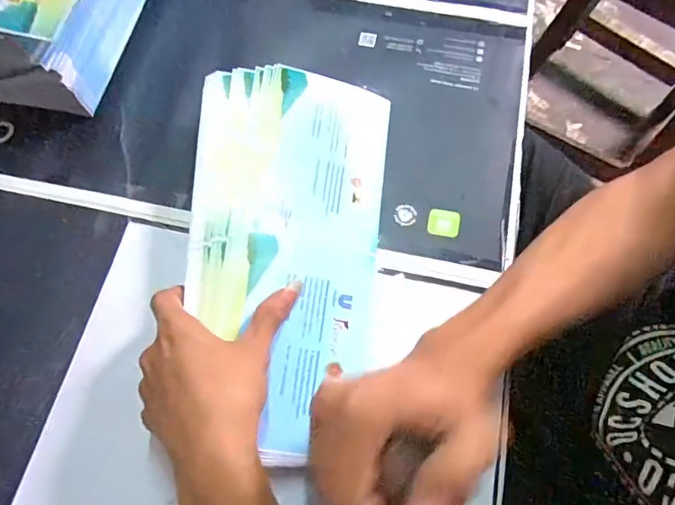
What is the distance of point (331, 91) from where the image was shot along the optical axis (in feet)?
1.35

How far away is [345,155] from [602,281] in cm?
21.5

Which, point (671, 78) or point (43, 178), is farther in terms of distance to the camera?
point (671, 78)

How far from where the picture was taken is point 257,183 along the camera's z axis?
1.236ft

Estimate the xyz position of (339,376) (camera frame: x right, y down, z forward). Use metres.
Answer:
(0.001, 0.090, 0.340)

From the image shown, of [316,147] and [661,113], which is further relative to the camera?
[661,113]

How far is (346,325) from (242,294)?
8.1cm

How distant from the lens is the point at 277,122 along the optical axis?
400 mm

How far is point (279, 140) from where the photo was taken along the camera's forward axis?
392mm

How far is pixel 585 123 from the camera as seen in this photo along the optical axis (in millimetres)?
1401

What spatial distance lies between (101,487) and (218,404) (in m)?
0.17

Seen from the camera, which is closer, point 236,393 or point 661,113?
point 236,393

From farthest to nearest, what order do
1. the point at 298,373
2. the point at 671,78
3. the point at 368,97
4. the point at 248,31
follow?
the point at 671,78
the point at 248,31
the point at 368,97
the point at 298,373

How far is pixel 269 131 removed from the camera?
1.297 feet

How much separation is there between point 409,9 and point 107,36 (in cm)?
30.3

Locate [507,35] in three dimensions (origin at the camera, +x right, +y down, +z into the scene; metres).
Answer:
(0.174, -0.223, 0.478)

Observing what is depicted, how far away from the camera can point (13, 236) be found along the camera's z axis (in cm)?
40.8

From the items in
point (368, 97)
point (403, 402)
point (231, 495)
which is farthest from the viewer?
point (368, 97)

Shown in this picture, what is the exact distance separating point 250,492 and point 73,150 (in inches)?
13.97

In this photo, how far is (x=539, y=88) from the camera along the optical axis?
4.811 ft

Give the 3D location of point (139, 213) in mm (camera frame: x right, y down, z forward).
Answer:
(-173, -34, 408)

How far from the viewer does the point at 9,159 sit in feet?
1.41

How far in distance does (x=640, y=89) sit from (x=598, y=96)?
0.363 ft
